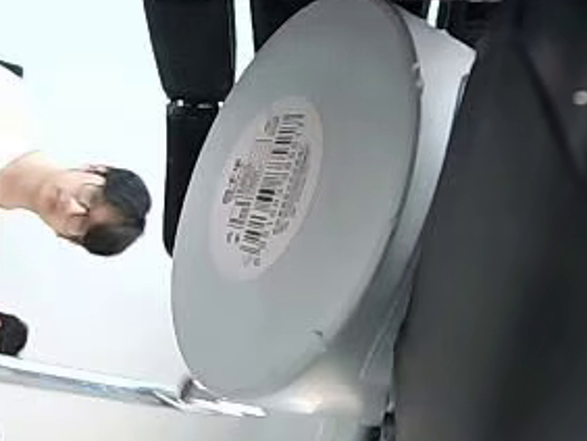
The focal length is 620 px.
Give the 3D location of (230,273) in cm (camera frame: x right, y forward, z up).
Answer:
(-0.9, 9.2, -0.7)

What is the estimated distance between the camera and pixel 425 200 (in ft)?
0.219

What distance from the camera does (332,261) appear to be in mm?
73

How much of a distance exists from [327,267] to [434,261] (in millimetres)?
15

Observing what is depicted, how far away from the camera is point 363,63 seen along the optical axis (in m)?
0.081

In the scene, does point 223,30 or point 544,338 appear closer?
point 544,338

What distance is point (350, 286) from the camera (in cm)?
6.9

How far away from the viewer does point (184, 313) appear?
0.101m

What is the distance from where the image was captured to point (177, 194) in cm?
14.3

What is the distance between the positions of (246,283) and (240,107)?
32mm

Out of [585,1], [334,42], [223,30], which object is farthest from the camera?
[223,30]

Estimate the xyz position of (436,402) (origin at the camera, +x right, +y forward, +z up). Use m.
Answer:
(0.014, 0.062, -0.018)

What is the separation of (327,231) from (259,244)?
15mm

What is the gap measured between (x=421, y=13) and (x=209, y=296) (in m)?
0.057

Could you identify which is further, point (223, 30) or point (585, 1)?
point (223, 30)

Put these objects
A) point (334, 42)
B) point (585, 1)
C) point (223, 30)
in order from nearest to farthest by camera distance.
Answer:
point (585, 1), point (334, 42), point (223, 30)

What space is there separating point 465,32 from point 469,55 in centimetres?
3.7

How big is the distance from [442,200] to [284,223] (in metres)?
0.028

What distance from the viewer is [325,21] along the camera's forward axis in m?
0.091

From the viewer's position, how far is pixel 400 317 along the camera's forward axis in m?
0.070

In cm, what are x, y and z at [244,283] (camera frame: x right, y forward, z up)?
(-0.7, 8.8, -0.9)

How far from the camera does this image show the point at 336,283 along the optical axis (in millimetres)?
71

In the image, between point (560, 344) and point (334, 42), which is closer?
point (560, 344)
